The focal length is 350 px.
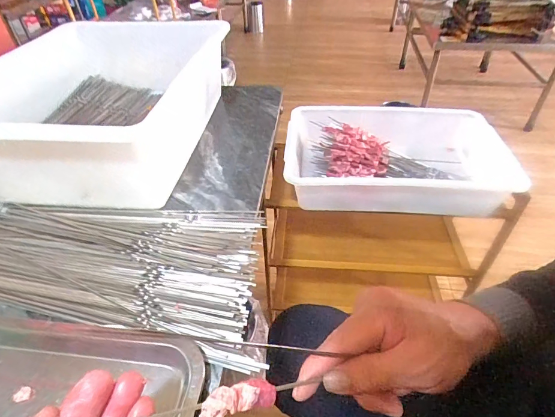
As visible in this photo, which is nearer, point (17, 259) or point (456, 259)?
point (17, 259)

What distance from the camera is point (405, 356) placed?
0.25 metres

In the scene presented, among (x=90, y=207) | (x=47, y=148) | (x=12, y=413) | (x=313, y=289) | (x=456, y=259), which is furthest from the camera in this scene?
(x=313, y=289)

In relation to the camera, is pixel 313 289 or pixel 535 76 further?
pixel 535 76

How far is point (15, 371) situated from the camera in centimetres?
30.4

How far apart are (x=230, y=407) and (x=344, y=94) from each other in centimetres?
239.2

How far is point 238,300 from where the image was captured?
34.7cm

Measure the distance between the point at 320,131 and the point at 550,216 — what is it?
1.27 meters

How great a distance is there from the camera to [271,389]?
0.778 feet

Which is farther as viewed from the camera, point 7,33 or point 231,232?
point 7,33

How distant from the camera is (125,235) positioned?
0.41m

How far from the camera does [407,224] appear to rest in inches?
33.40

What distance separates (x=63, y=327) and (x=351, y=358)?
264 millimetres

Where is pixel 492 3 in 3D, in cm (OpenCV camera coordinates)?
(91.4, -86.9, 149.7)

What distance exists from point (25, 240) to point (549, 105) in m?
2.36

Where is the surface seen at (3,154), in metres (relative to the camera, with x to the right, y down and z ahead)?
(-0.317, -0.062, 0.408)

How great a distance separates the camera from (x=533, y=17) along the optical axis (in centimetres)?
152.5

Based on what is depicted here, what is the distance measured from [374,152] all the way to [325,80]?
1.98 meters

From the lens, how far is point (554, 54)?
6.477 ft

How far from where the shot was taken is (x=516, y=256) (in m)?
1.34

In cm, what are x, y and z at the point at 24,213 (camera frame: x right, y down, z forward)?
(-32.1, 0.6, 44.6)

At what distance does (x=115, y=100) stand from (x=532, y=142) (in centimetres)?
194.2

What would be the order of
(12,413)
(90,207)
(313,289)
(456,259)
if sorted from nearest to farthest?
(12,413) < (90,207) < (456,259) < (313,289)
